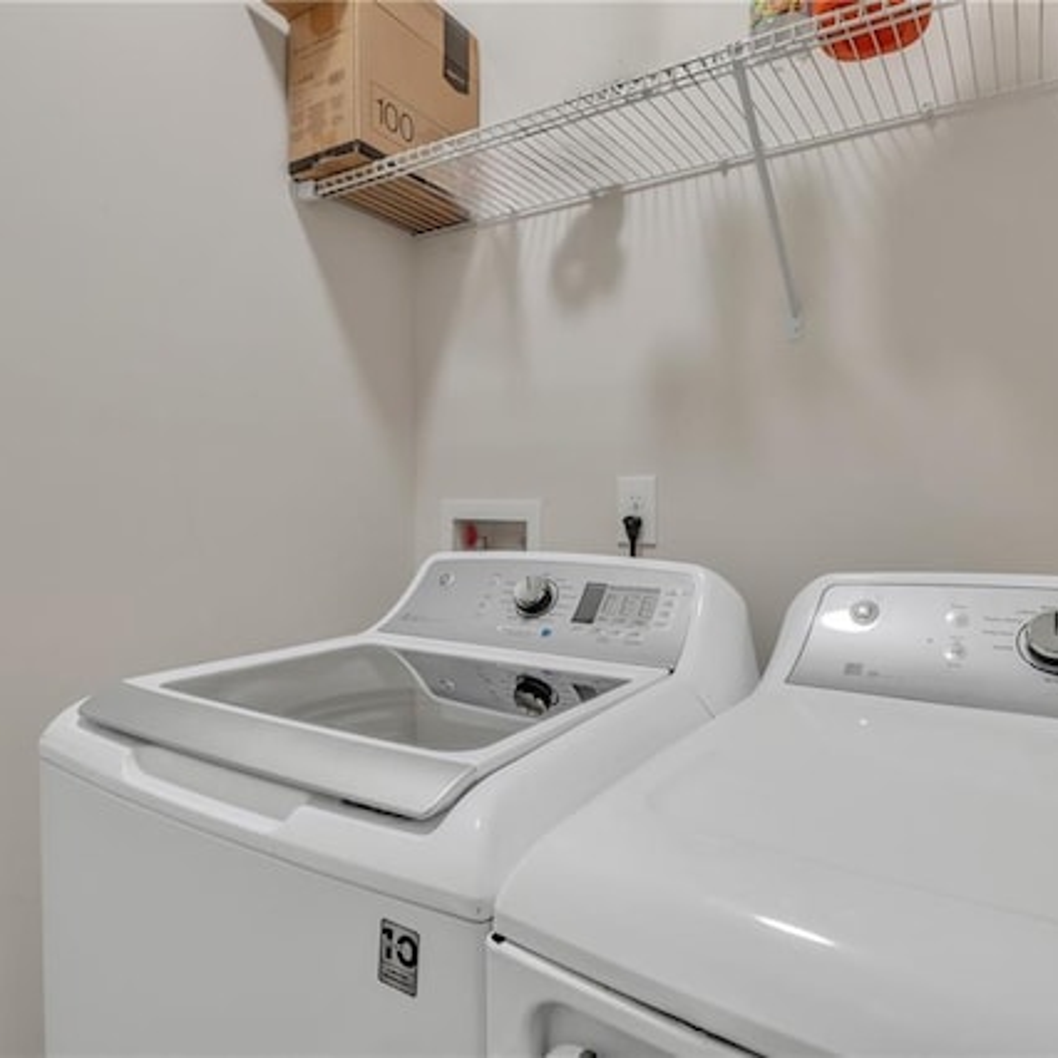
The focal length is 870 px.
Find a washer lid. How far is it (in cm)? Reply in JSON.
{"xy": [361, 718], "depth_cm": 96.8}
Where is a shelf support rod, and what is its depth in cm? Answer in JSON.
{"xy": [768, 199], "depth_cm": 121.0}
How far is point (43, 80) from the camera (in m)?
1.116
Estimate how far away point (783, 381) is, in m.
1.303
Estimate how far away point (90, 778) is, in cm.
83.4
